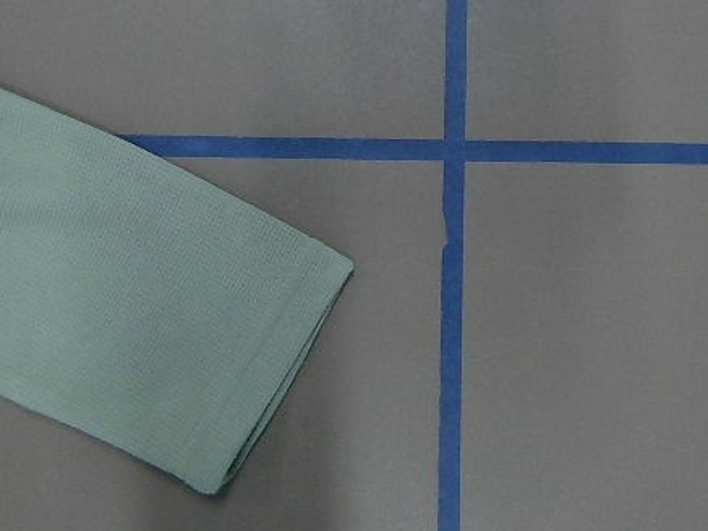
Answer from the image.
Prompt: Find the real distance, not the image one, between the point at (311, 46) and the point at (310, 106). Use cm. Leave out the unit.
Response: 2.9

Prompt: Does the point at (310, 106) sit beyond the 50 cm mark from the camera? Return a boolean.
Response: false

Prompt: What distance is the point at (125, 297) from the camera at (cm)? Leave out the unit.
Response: 35.5

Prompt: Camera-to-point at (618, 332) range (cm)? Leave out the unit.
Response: 34.0

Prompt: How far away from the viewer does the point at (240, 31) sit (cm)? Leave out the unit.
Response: 35.4

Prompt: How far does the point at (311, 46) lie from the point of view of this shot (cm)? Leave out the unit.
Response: 35.1

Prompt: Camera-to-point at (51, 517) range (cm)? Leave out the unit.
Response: 35.8

